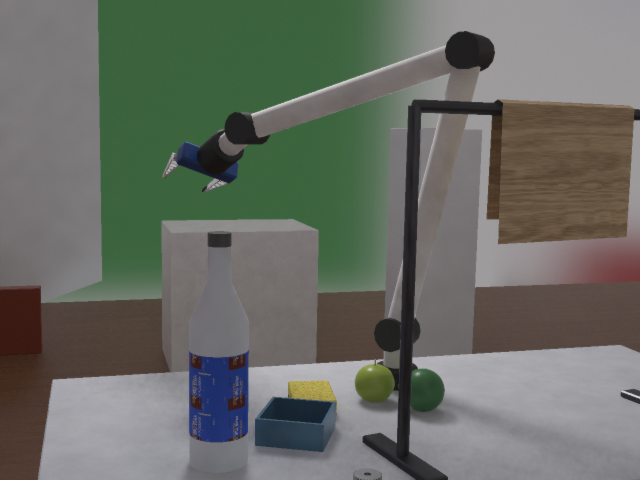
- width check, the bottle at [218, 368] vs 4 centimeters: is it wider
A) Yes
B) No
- A)
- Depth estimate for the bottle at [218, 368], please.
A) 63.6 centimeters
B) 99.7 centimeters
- B)
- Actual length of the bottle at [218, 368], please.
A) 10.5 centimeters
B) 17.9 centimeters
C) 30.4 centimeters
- C)
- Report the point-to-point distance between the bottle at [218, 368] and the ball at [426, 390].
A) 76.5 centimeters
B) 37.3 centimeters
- B)
